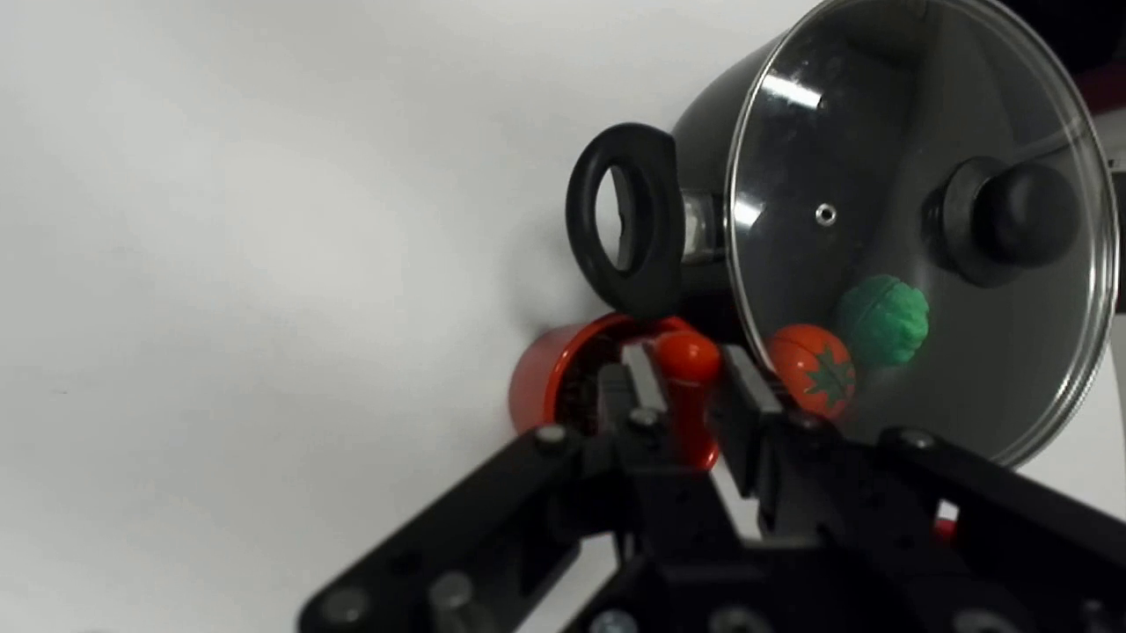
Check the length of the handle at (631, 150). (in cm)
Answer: 7.6 cm end to end.
